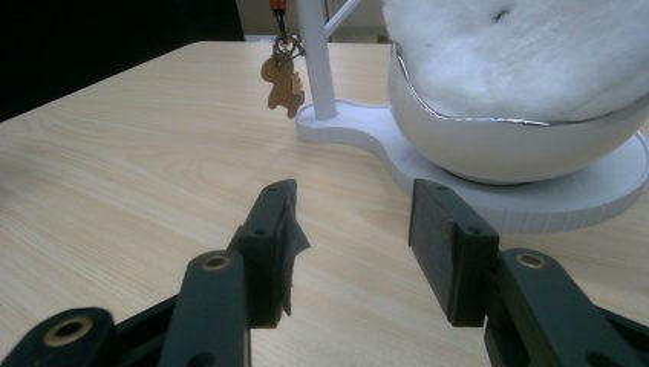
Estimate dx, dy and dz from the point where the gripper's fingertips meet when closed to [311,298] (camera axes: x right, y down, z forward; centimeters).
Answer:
(-1.5, 5.1, 6.0)

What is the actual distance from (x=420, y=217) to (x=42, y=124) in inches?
20.14

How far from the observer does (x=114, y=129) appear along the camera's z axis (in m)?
0.380

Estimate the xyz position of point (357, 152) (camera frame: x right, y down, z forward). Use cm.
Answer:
(2.8, -2.6, 27.0)

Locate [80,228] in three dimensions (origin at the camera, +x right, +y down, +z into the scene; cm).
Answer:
(-18.3, 3.3, 24.9)

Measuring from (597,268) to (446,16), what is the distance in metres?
0.145

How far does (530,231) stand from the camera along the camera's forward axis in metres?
0.180

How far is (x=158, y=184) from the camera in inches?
11.03

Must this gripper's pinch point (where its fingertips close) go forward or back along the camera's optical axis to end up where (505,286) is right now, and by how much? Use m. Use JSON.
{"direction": "back", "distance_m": 0.050}

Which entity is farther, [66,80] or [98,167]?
[66,80]

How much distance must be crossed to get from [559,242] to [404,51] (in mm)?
131

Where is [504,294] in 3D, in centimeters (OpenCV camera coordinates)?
(3.4, 2.1, 6.2)

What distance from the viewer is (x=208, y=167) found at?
28.9 centimetres

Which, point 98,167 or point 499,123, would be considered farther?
point 98,167

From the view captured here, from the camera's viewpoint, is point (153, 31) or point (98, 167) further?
point (153, 31)

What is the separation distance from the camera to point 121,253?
221 mm

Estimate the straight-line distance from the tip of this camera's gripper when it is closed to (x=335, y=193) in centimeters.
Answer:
12.3

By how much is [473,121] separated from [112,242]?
24.2 cm

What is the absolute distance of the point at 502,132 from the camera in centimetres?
14.9

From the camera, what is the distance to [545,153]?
150 millimetres

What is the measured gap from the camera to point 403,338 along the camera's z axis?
0.488 feet

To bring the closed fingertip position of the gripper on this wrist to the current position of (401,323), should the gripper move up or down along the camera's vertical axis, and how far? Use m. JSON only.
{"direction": "down", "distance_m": 0.056}

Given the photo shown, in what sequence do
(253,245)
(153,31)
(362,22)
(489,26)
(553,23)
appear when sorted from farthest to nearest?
(362,22) → (153,31) → (489,26) → (553,23) → (253,245)

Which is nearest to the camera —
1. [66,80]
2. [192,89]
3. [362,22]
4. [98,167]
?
[98,167]

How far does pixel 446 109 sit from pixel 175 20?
1.164 meters

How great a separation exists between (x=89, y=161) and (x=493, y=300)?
37.7 cm

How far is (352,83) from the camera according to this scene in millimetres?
387
